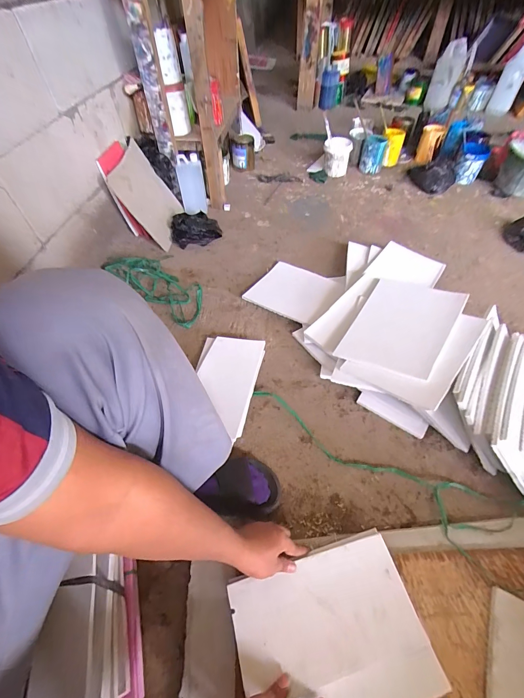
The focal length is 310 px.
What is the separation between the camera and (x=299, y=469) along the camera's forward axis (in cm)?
67.5

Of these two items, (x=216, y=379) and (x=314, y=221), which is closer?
(x=216, y=379)

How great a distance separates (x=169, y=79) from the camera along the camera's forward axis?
1038mm

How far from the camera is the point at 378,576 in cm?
50.9

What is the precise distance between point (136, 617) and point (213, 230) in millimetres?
1092

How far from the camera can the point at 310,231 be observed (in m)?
1.202

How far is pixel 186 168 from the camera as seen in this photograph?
1133mm

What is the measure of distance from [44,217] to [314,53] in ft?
5.659

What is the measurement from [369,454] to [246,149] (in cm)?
138.7

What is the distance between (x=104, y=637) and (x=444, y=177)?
1.694m

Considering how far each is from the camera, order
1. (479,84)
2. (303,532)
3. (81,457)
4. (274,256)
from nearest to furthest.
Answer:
(81,457) → (303,532) → (274,256) → (479,84)

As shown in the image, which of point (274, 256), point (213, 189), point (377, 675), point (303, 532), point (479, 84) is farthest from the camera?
point (479, 84)

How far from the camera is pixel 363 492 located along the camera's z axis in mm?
642

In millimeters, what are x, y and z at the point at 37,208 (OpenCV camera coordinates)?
(-564, -354, 774)

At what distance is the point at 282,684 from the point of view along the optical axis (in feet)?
1.448

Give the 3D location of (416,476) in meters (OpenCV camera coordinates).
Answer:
(0.328, 0.271, 0.655)

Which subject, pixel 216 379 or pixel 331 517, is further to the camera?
pixel 216 379

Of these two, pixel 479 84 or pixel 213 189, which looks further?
pixel 479 84

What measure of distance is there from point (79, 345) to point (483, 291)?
3.691ft

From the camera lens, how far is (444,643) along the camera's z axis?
1.589ft

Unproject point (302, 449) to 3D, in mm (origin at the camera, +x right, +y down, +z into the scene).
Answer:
(91, 228, 698)

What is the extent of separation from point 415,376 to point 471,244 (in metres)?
0.724

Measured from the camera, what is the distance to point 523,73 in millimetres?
1566
